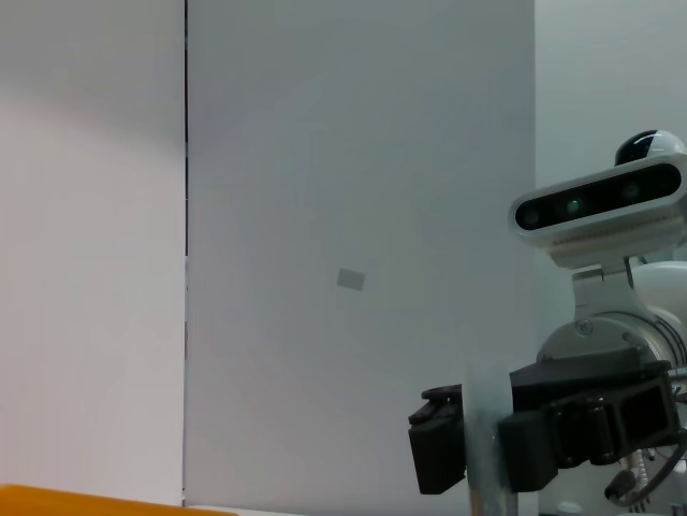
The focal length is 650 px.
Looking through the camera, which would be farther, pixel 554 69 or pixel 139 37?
pixel 554 69

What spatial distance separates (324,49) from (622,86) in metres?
1.941

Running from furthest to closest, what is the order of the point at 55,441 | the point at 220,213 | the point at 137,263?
the point at 220,213 → the point at 137,263 → the point at 55,441

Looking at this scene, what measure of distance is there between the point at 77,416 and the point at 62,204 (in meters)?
0.186

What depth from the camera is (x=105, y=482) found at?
0.621 metres

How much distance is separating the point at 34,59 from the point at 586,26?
88.79 inches

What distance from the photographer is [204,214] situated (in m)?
0.773

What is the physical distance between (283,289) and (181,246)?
0.430ft

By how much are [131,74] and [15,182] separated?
0.208 meters

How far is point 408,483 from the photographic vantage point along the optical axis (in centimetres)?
72.0

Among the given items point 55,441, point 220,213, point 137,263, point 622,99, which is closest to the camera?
point 55,441

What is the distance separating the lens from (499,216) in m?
0.718

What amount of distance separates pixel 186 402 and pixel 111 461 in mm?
146

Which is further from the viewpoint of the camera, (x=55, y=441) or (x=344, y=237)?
(x=344, y=237)

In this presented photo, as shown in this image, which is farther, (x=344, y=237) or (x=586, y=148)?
(x=586, y=148)

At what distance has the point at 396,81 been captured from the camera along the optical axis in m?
0.734

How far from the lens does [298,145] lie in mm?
754

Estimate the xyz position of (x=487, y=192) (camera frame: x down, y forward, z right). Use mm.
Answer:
(-75, 720, 166)

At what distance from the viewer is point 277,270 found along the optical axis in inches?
29.65

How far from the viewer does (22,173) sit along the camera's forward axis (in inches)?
20.43

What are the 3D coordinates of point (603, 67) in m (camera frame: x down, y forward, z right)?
(-0.691, 2.356, 0.952)

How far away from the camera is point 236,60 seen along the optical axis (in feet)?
2.530

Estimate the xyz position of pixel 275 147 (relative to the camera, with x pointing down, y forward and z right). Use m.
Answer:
(-0.131, 0.759, -0.071)
